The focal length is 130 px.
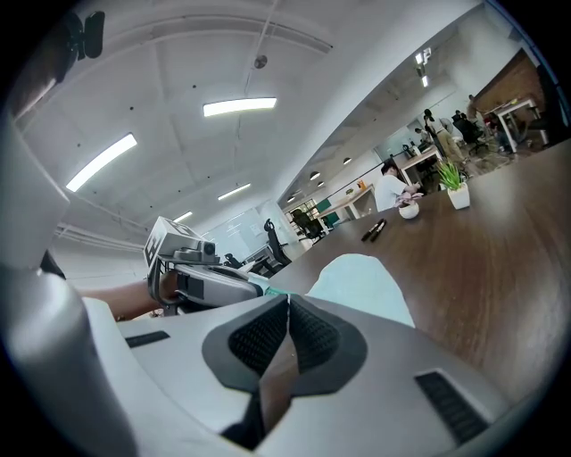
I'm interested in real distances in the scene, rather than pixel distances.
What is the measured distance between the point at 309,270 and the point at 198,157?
406.3 centimetres

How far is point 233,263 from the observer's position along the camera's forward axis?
10.137 feet

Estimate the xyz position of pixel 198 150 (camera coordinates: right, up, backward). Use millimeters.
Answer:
(-2282, 1991, -2715)

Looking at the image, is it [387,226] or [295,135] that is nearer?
[387,226]

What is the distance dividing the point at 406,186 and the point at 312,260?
1.45m

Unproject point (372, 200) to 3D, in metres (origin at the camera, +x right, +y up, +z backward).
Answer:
(1.720, 0.607, -2.502)

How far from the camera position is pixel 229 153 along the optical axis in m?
3.56

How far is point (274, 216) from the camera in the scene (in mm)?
5904

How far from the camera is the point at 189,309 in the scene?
13.8cm

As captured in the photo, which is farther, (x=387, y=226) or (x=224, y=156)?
(x=224, y=156)

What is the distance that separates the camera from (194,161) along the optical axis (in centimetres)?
294.8

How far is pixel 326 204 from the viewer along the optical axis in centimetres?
374.8

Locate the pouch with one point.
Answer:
(361,281)

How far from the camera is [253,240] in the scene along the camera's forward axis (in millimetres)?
5303

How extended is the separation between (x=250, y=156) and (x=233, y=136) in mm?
1239

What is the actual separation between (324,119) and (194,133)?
9.398 ft

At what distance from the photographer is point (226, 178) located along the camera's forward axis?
4.54 meters

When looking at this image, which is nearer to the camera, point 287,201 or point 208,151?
point 208,151
